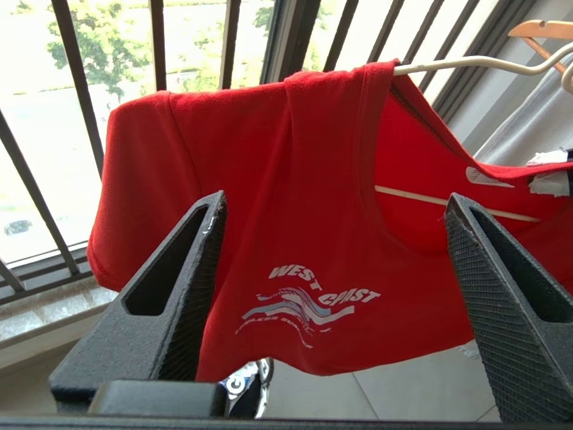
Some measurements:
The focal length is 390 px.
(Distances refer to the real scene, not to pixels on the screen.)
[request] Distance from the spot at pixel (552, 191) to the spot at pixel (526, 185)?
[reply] 0.6 inches
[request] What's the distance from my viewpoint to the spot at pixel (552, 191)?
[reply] 9.3 inches
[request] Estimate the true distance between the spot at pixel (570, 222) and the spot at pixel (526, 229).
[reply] 1.2 inches
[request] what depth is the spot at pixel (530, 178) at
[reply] 9.4 inches
